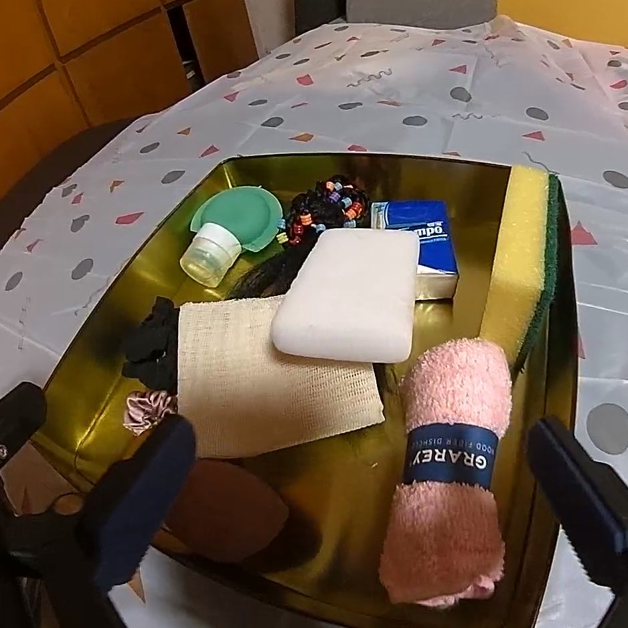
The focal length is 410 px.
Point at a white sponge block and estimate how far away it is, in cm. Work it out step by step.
Location: (350, 302)
Edges: (289, 289), (414, 299)
Span in the image = √((414 - 289)² + (299 - 289)²) = 125 px
True span ≈ 5.5 cm
Depth = focal length · true span / span in the image = 410 · 5.5 / 125 = 18.0 cm
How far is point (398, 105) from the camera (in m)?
0.46
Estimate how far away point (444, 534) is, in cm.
13.2
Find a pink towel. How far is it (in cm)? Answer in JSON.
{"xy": [443, 554], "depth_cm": 12.7}
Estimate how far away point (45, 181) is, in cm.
54.9
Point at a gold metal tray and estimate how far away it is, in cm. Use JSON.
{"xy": [335, 484], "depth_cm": 19.2}
